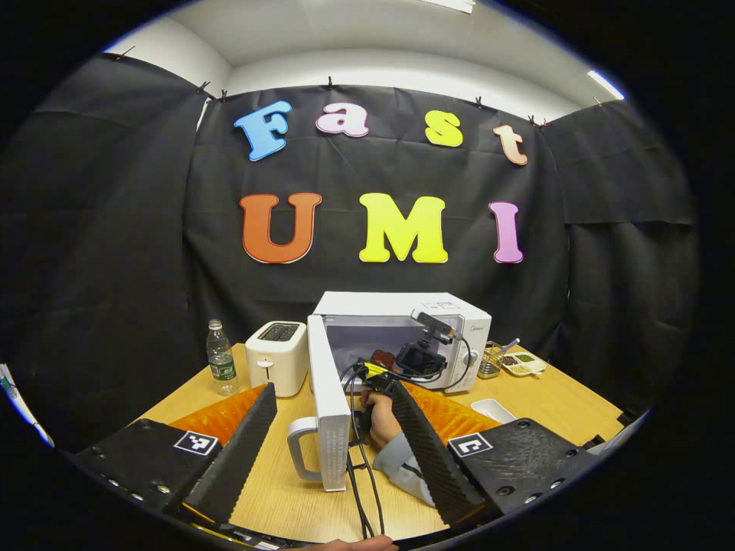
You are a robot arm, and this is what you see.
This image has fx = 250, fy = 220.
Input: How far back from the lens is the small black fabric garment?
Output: small black fabric garment not visible
